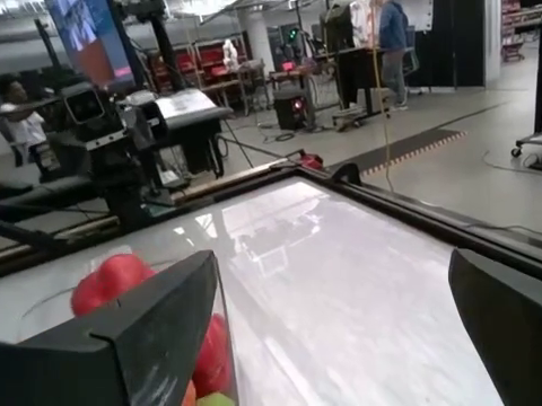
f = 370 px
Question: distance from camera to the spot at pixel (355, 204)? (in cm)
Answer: Roughly 66.0 cm.

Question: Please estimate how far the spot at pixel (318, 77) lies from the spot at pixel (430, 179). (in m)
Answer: Roughly 3.119 m.

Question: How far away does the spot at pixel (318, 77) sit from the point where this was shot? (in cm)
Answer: Roughly 556.3 cm.

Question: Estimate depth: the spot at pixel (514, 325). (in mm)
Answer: Roughly 75 mm.

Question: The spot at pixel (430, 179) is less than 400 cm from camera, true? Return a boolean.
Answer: True

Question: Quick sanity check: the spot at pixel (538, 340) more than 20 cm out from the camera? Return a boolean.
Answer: False

